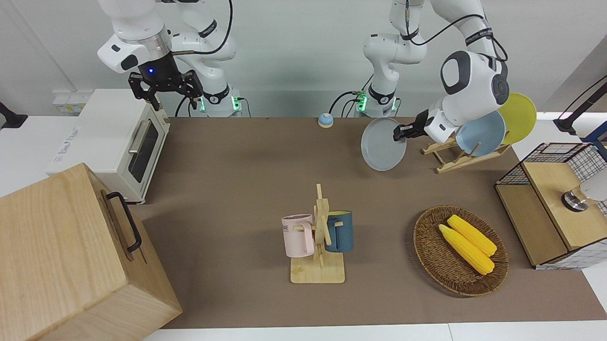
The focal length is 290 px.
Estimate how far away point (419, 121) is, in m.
0.845
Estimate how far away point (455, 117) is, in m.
0.753
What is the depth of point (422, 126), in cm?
84.2
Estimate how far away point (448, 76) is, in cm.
73.9
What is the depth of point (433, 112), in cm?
78.8
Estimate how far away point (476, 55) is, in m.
0.717
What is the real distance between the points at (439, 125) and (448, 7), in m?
0.319
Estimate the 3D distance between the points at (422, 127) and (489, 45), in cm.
27.1
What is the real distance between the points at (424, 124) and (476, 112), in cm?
14.6
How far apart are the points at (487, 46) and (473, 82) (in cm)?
17.3
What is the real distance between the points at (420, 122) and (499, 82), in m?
0.216
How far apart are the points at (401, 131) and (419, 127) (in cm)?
5.4
